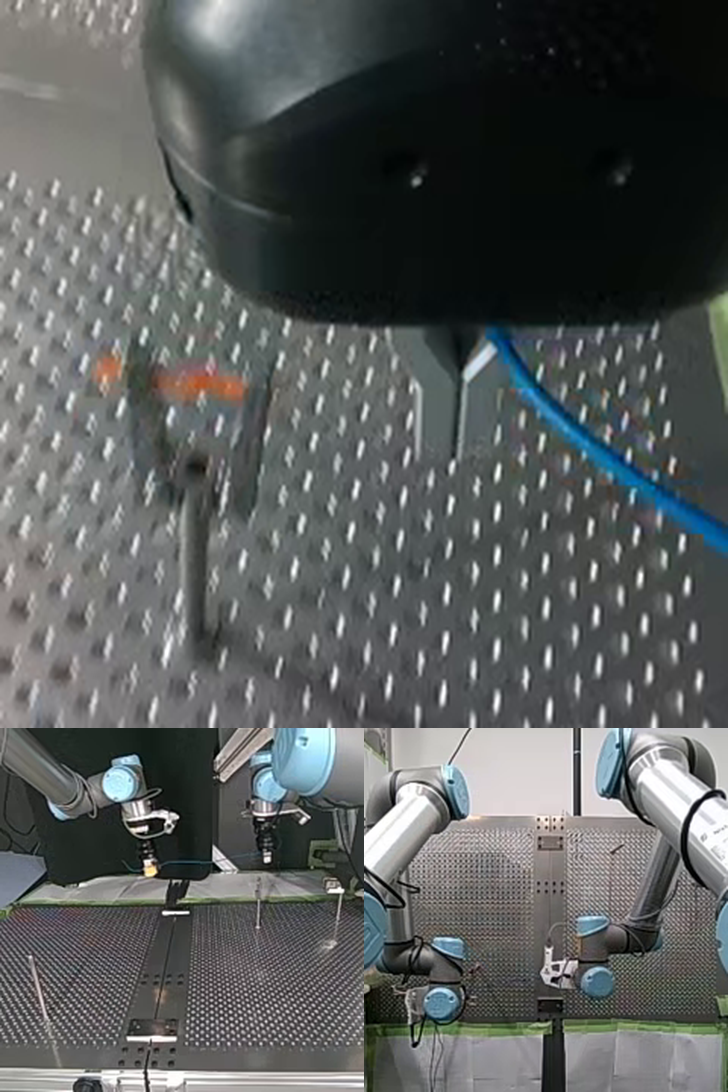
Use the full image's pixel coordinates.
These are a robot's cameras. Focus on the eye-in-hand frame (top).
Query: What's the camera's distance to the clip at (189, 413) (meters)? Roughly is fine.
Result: about 0.38 meters
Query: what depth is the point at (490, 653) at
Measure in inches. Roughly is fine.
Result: about 13 inches
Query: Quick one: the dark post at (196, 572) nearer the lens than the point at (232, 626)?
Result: yes
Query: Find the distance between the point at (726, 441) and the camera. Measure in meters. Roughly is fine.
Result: about 0.42 meters
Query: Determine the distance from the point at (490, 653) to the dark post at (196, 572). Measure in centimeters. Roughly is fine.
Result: about 13 centimeters
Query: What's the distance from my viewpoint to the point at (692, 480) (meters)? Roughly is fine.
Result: about 0.40 meters
